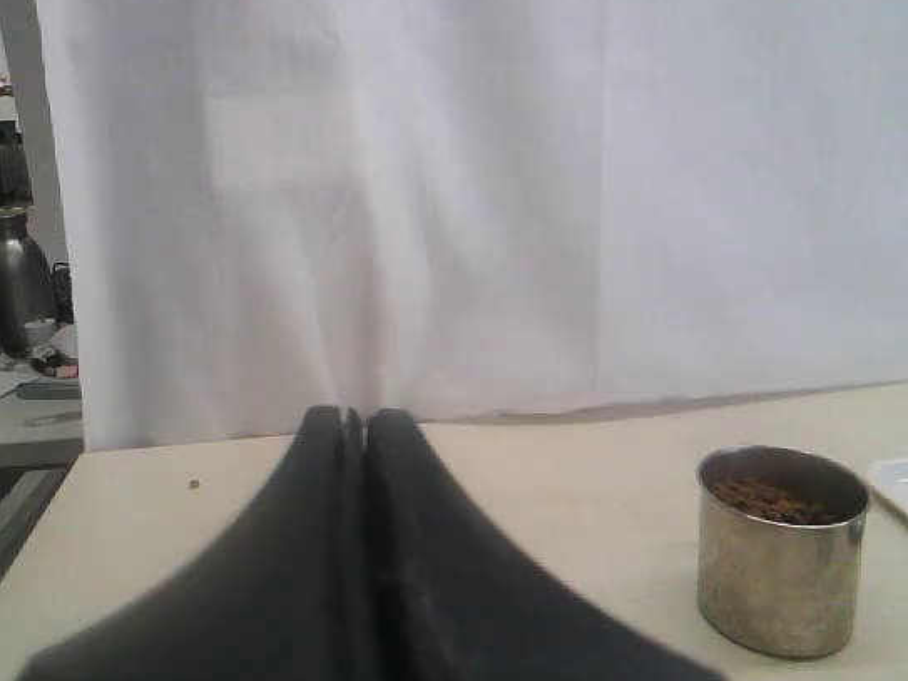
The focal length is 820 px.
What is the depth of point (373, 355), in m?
0.699
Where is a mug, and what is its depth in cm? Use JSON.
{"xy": [778, 578], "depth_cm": 41.3}
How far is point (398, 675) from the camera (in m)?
0.061
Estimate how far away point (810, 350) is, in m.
0.711
